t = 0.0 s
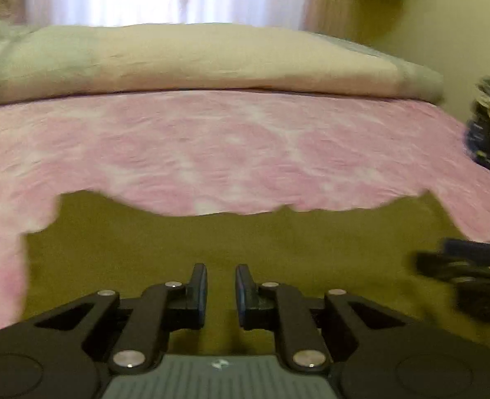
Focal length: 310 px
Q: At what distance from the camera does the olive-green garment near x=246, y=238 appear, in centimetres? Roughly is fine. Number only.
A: 24
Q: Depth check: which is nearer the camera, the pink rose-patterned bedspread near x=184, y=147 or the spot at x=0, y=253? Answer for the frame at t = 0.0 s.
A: spot at x=0, y=253
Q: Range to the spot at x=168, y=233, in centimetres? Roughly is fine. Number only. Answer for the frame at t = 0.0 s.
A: 23
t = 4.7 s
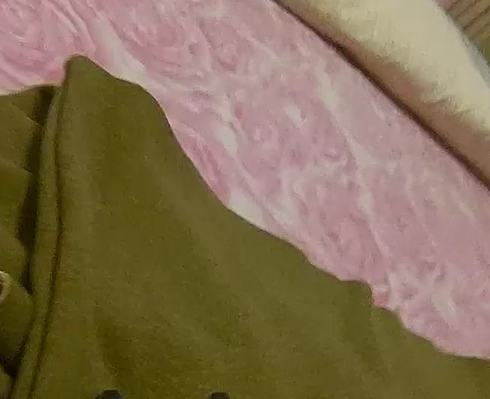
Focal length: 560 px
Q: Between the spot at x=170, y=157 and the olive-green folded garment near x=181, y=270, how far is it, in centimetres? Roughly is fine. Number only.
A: 5
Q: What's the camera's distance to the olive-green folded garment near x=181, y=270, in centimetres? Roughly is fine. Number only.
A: 21
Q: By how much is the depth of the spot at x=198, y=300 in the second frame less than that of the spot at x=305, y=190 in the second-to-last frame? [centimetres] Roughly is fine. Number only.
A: 16
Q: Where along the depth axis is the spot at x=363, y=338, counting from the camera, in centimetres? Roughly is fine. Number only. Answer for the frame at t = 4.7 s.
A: 28
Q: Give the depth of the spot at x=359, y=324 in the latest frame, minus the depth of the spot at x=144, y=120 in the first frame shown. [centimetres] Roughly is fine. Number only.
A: -20
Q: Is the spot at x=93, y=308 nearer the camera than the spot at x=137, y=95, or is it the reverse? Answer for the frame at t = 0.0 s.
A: spot at x=93, y=308
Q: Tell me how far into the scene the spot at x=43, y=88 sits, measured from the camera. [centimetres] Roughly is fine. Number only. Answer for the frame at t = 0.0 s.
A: 51
